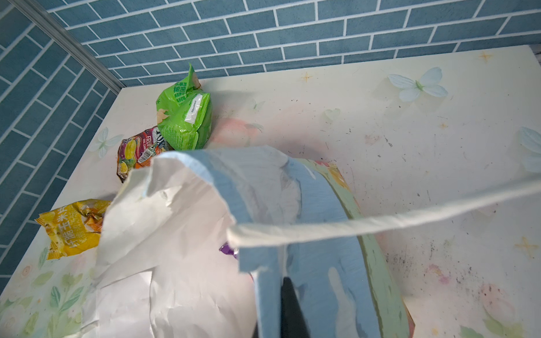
Input: Tell me the distance between the camera and the point at column 88, row 135. Use a full sentence.
Output: The range from the camera to the point at column 88, row 135 is 0.659 m.
Input: Tell me the distance between the camera and the point at column 56, row 76. Use a full sentence.
Output: The range from the camera to the point at column 56, row 76 is 0.587 m.
Input: Tell me the distance between the camera and the point at column 403, row 201. Use a full sentence.
Output: The range from the camera to the point at column 403, row 201 is 0.331 m.
Input: Tell me the distance between the camera and the point at column 122, row 7. Use a full sentence.
Output: The range from the camera to the point at column 122, row 7 is 0.505 m.
Input: Tell me the distance between the camera and the point at column 263, row 10. Use a full sentence.
Output: The range from the camera to the point at column 263, row 10 is 0.458 m.
